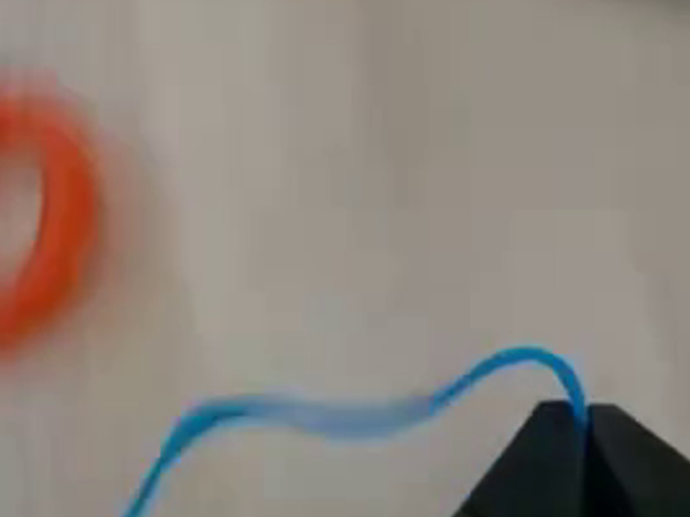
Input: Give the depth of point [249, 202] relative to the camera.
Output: 0.195 meters.
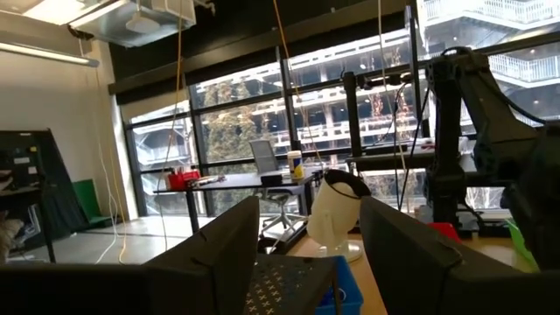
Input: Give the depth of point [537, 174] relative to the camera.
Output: 0.307 meters.
